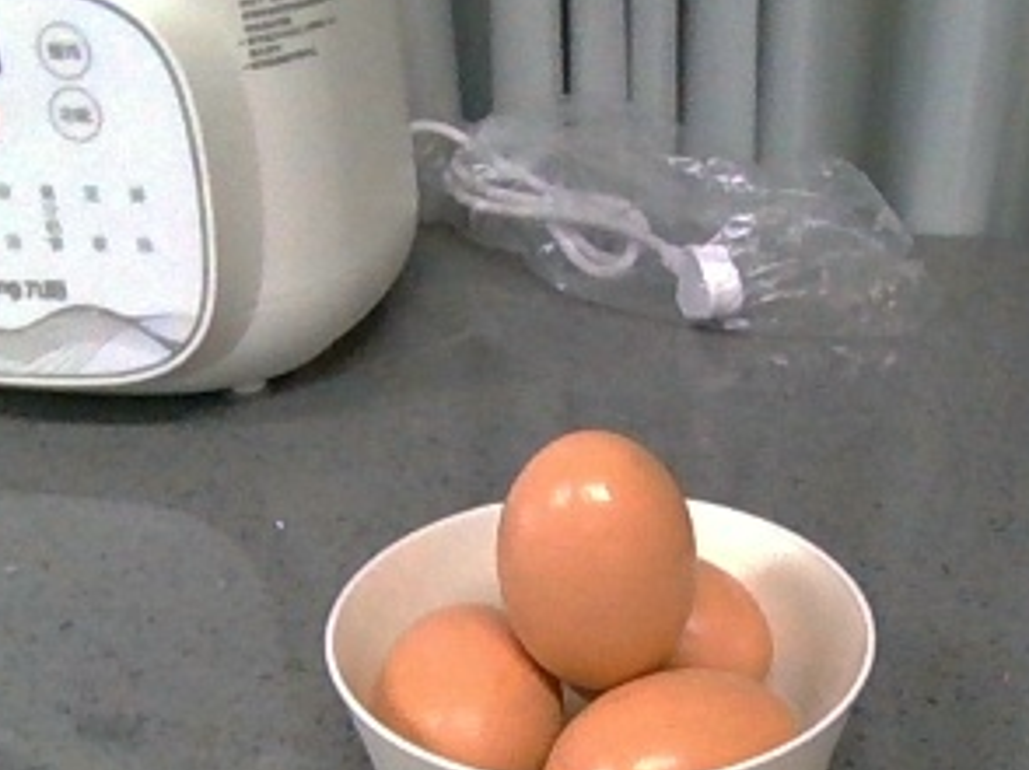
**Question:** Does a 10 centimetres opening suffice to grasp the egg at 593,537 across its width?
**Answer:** Yes

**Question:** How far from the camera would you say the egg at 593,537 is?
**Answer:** 28.1 centimetres

